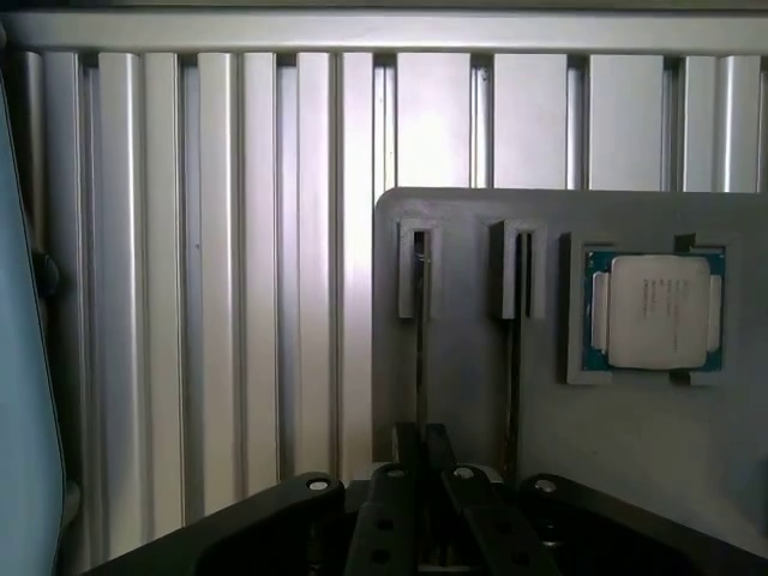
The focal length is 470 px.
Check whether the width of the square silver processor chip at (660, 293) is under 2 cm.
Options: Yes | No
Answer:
No
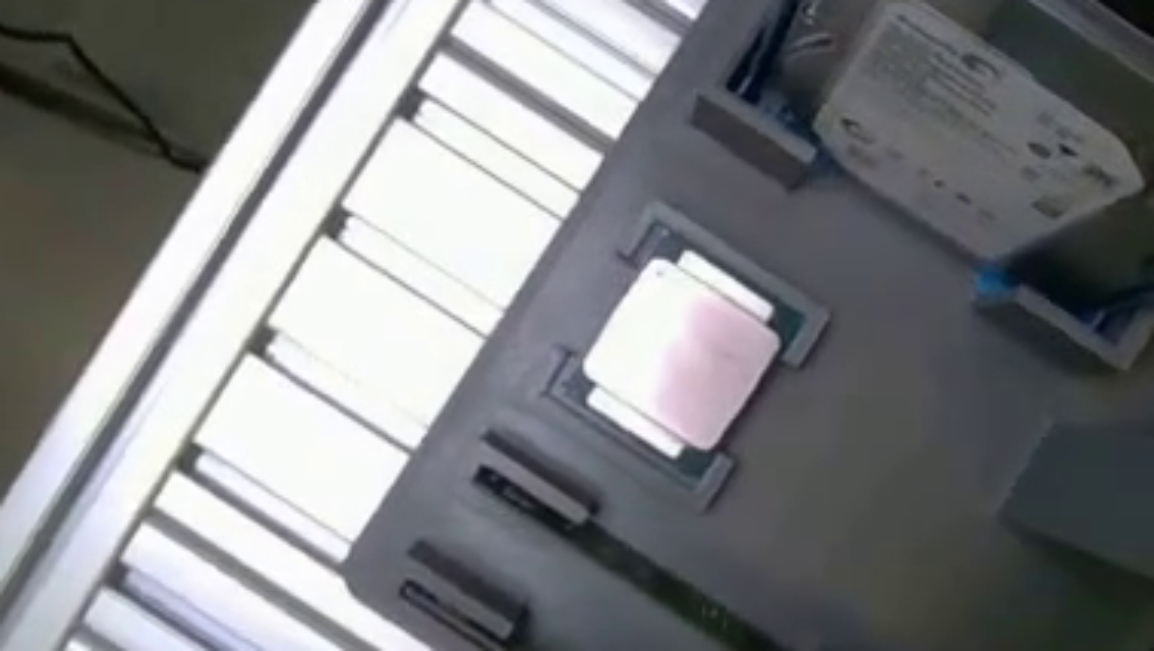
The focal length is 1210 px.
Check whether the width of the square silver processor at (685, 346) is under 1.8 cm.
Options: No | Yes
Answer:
No
